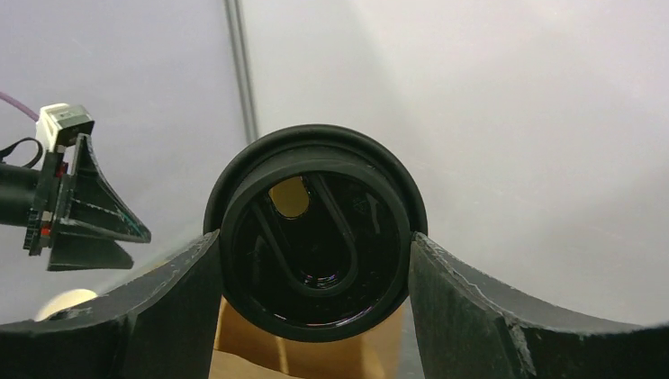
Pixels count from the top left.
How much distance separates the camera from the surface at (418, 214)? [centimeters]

Looks like 15.0 centimeters.

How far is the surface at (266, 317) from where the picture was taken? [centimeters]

That's 14.4 centimeters.

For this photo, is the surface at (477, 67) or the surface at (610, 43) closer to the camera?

The surface at (610, 43), I think.

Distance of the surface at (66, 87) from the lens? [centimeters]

68.3 centimeters.

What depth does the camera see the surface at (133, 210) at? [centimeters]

87.2 centimeters.

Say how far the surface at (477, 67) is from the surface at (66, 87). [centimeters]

I get 71.3 centimeters.

